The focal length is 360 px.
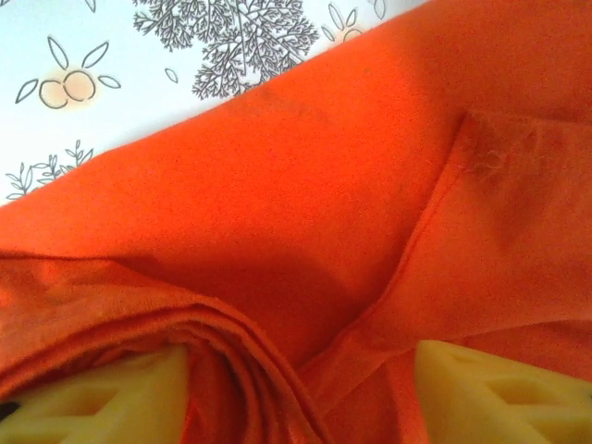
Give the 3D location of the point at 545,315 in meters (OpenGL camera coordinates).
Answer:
(0.091, -0.035, -0.131)

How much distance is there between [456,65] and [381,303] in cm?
8.5

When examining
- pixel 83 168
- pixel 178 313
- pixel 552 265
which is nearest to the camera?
pixel 178 313

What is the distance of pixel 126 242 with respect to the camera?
10.6 centimetres

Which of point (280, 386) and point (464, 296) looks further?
point (464, 296)

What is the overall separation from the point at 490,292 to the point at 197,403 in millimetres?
102

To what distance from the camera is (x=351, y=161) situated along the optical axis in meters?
0.118

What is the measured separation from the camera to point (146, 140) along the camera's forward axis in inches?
4.22

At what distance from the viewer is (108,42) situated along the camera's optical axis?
0.116m

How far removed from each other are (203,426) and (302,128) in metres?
0.093

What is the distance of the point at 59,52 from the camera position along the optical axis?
0.113 metres

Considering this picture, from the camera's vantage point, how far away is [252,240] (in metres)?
0.113

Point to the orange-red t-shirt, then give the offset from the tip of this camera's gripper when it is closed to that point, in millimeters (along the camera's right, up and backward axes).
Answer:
[305,213], offset (1, 38, -23)

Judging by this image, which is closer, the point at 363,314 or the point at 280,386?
the point at 280,386

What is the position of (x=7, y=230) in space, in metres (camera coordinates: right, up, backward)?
(-0.083, -0.003, -0.102)

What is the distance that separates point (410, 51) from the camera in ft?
0.396

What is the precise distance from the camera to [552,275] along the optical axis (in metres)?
0.133

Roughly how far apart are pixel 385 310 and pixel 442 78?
0.081 metres
